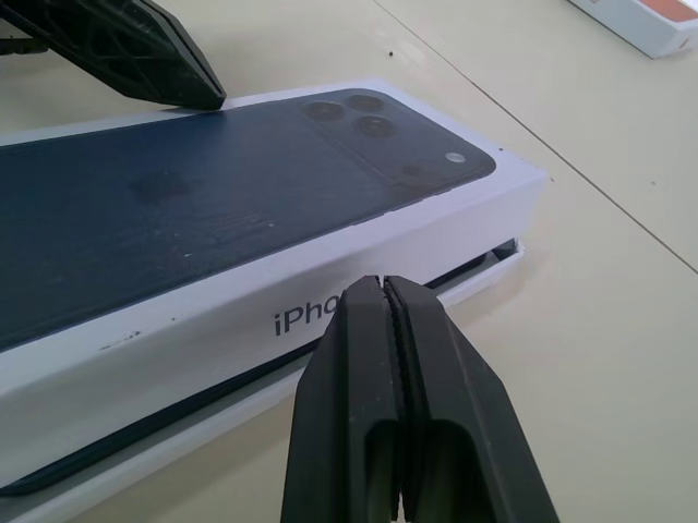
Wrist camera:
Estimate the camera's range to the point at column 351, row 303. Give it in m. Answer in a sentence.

The distance from the camera to the point at column 351, row 303 comes out to 0.078 m.

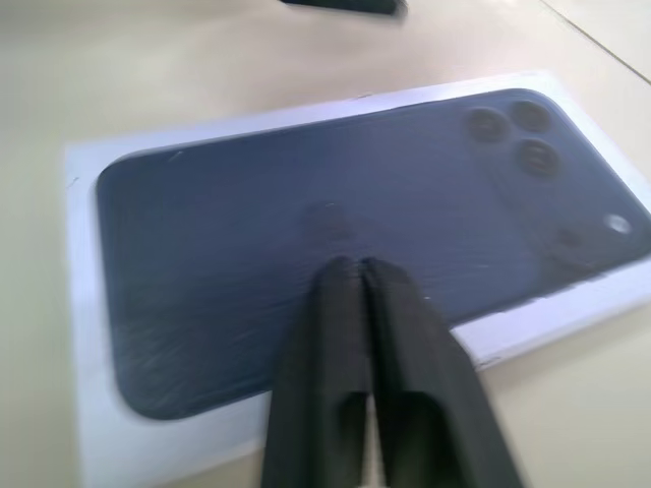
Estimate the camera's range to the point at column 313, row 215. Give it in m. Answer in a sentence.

The distance from the camera to the point at column 313, row 215 comes out to 0.114 m.

